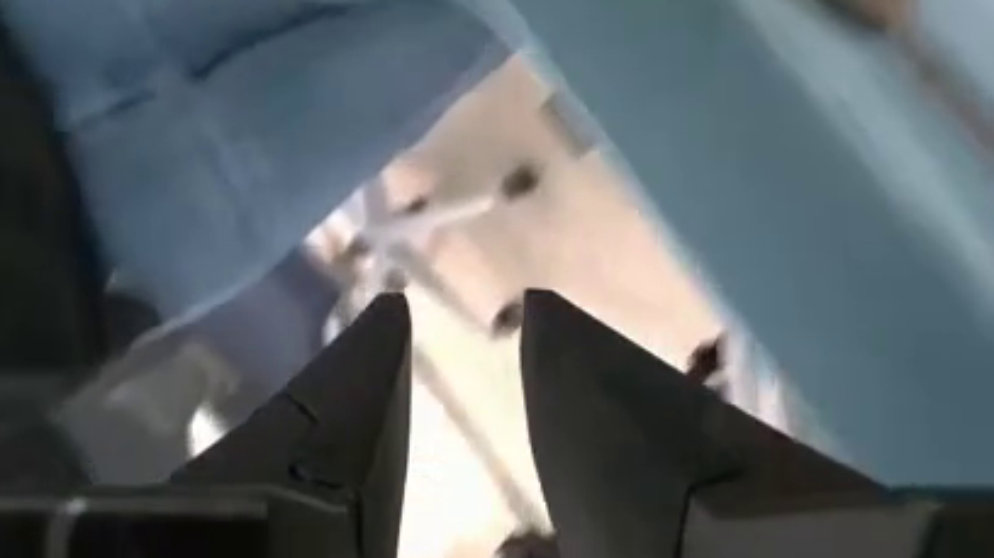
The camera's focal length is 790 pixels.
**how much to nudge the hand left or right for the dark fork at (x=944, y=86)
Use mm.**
124 millimetres right.

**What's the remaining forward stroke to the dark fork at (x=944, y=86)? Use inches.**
Roughly 3.7 inches.

